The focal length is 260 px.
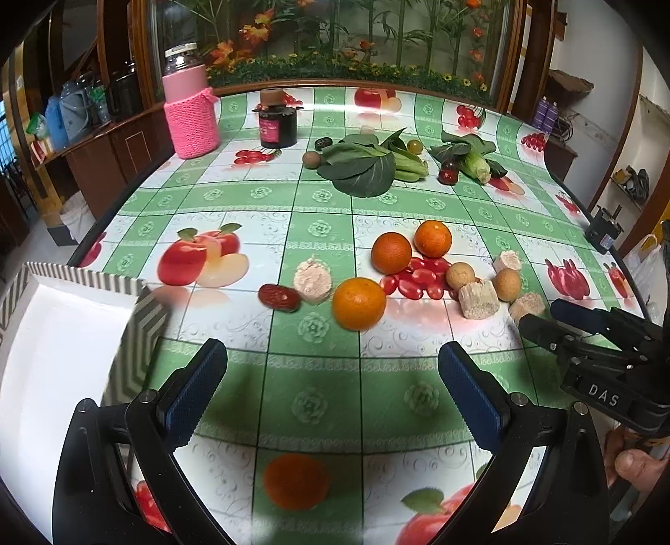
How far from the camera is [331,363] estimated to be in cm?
15.3

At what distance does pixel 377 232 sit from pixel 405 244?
0.052 metres

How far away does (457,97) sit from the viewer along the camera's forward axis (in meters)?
0.957

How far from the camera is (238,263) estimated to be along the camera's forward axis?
20.1cm

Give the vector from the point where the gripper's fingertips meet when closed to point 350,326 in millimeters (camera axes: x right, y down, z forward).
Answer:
(12, -2, 27)

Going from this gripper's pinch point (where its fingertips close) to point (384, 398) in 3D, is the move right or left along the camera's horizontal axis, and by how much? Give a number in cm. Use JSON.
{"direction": "right", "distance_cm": 3.2}

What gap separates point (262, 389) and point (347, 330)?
6.7 cm

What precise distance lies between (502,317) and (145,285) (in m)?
0.261

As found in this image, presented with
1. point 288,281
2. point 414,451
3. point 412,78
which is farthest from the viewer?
point 412,78

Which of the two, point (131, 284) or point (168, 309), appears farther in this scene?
point (168, 309)

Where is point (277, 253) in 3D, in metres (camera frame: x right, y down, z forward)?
(-0.045, -0.017, 0.210)

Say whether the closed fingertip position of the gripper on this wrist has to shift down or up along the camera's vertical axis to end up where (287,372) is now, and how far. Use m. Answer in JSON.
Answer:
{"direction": "down", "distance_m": 0.025}

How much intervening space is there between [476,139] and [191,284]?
0.445 meters

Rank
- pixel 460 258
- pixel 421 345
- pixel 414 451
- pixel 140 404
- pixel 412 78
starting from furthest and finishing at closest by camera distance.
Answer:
pixel 412 78 → pixel 460 258 → pixel 421 345 → pixel 414 451 → pixel 140 404

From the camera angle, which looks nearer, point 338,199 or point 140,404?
point 140,404

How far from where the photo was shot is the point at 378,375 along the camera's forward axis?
14.9 cm

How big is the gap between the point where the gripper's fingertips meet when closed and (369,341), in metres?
0.042

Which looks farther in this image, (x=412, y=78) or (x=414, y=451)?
(x=412, y=78)

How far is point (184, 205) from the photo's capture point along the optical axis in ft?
0.828

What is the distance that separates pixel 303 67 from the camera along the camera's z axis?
35.16 inches

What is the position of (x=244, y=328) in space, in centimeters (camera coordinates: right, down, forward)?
(-5.9, 3.7, 16.5)

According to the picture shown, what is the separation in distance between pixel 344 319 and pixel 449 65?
1.411 meters

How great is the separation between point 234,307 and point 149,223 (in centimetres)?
16.8

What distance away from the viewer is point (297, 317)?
0.172 m

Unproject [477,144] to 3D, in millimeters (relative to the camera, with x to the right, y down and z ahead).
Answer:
(233, -207, 328)

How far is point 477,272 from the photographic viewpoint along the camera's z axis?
8.08 inches

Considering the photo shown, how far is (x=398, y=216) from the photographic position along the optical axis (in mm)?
247
